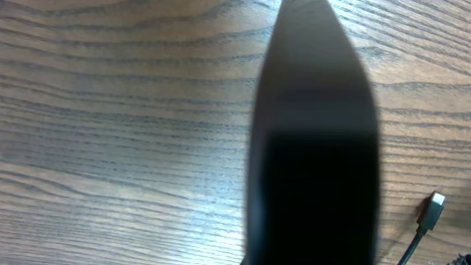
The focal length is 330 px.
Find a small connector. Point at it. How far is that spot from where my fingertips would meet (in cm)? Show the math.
Where the fingertips would meet: at (280, 251), depth ≈ 9.5 cm
Small connector: at (430, 212), depth ≈ 24.0 cm
Forward = object depth - fingertip depth = 24.0 - 9.5 = 14.5 cm
Right of the fingertips ≈ 11.0 cm
Down from the fingertips ≈ 2.3 cm
Straight-line distance = √(forward² + right² + down²) = √(14.5² + 11.0² + 2.3²) = 18.3 cm
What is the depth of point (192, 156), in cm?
19.8
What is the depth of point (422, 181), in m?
0.235
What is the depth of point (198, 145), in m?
0.195
